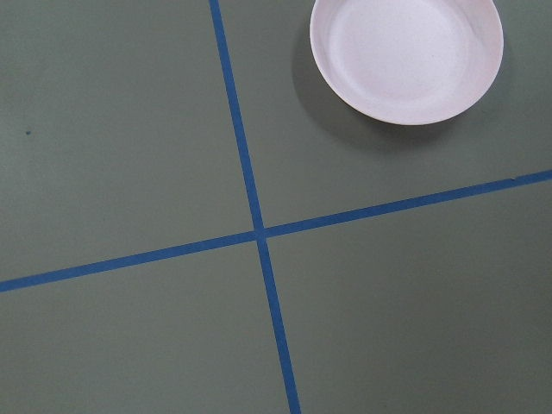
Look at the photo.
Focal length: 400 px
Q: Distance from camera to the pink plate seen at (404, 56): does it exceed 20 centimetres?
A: yes
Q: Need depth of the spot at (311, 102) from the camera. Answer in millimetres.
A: 428 millimetres from the camera.
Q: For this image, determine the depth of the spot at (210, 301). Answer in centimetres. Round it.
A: I'd say 40 centimetres.
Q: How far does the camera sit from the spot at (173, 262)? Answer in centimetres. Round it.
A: Looks like 40 centimetres.
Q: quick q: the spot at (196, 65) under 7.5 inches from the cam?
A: no
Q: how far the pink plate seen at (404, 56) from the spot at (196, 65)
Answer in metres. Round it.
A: My estimate is 0.23 metres.
